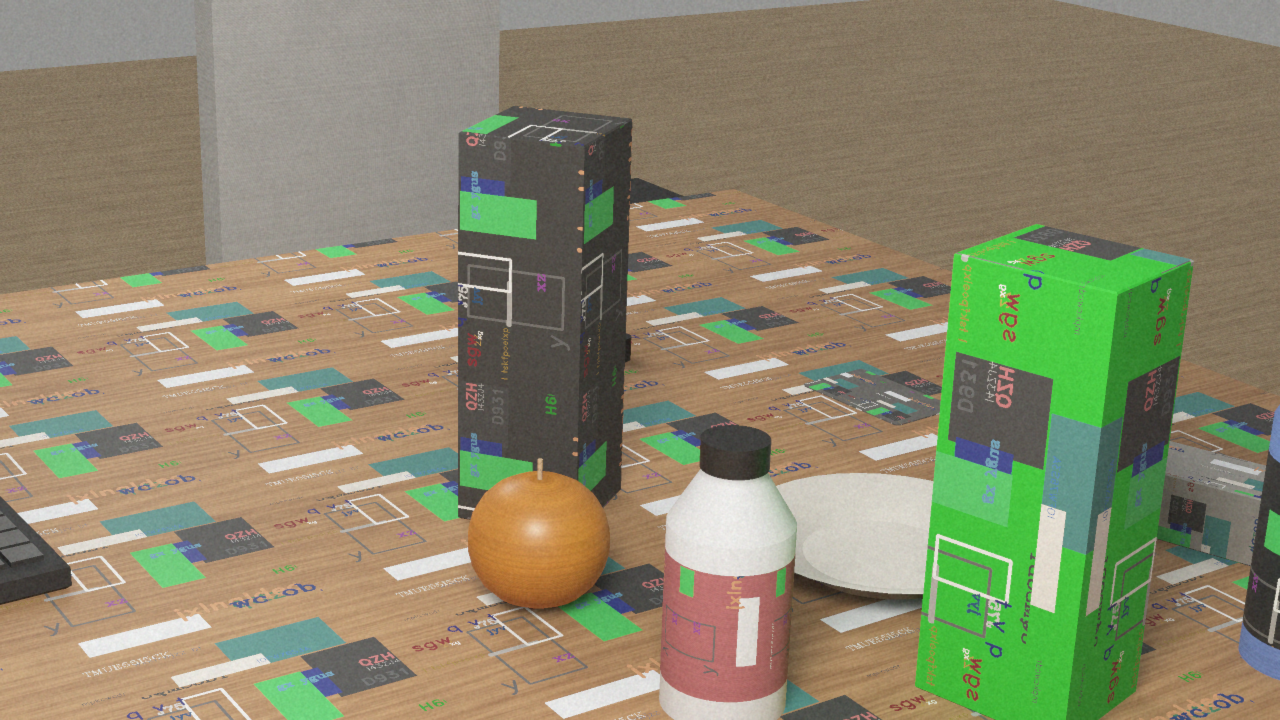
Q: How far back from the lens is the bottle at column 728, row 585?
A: 80.2 cm
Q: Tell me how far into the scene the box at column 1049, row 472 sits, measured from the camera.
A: 79.4 cm
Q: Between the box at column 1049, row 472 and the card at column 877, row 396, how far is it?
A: 42.6 cm
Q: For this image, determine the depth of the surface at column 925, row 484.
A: 104.6 cm
